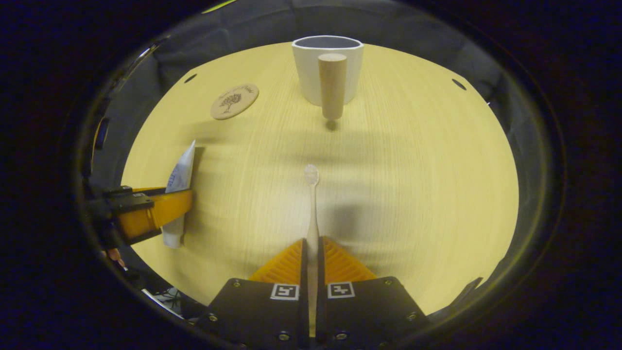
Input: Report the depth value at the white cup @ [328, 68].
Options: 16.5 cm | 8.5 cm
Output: 8.5 cm
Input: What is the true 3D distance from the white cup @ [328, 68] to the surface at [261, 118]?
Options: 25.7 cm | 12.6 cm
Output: 12.6 cm
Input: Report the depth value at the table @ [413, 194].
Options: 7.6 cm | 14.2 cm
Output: 14.2 cm
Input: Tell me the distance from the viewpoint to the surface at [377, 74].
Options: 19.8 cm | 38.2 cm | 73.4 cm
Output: 19.8 cm
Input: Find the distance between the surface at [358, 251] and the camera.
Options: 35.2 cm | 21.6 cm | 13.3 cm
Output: 13.3 cm
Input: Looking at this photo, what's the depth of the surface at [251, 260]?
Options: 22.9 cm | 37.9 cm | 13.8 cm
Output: 13.8 cm
